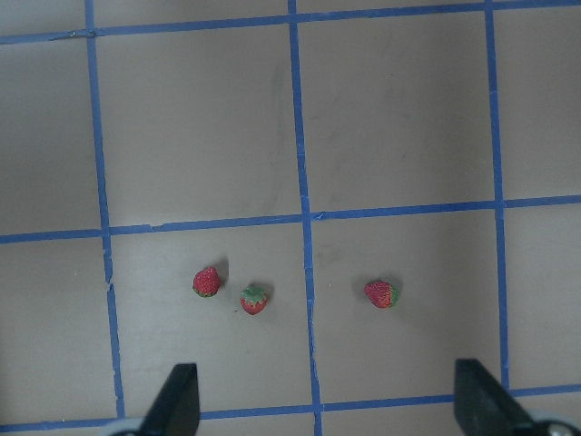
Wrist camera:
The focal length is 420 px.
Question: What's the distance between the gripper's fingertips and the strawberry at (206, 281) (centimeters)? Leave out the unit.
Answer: 34.6

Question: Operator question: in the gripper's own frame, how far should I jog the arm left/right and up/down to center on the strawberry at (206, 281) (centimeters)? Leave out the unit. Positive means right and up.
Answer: (-11.4, -4.8)

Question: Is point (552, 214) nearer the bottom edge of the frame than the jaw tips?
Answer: no

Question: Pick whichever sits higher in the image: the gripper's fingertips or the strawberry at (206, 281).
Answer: the strawberry at (206, 281)

